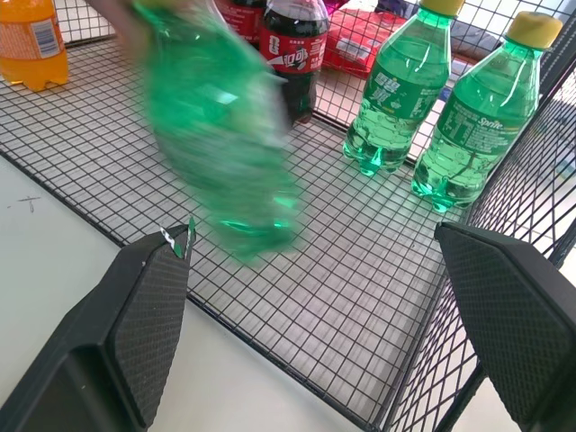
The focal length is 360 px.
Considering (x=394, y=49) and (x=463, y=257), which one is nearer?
(x=463, y=257)

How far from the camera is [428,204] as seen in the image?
0.341m

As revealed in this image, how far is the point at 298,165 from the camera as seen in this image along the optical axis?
358 millimetres

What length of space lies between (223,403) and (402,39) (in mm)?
288

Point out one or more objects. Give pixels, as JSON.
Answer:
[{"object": "bottle", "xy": [221, 136]}]

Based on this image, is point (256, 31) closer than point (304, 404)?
No

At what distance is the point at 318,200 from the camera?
326 millimetres

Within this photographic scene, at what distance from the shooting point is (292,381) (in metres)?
0.205

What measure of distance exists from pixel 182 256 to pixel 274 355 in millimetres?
137

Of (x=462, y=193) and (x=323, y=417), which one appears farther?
(x=462, y=193)

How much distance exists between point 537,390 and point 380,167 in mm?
306

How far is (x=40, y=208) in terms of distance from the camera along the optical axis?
262mm

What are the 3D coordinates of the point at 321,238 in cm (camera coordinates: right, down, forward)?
(3.1, 1.9, 29.4)

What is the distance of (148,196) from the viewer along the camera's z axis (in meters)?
0.284

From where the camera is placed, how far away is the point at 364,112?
32.7 centimetres

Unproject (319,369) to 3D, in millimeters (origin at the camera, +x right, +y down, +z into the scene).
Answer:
(21, 93, 213)

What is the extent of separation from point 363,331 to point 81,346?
0.686 feet

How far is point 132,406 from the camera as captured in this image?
0.064 metres
